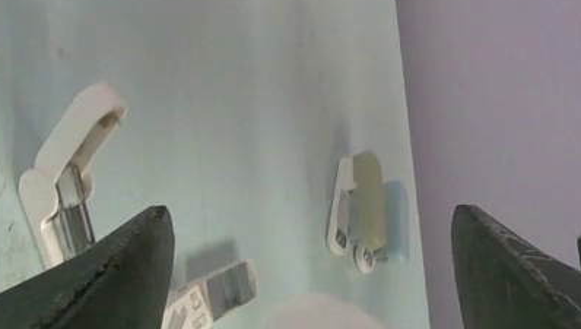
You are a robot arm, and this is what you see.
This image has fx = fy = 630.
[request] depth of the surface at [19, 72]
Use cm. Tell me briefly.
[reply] About 33.7 centimeters from the camera.
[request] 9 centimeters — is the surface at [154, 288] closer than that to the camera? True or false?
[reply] false
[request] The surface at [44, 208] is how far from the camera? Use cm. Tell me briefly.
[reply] That's 32.0 centimeters.
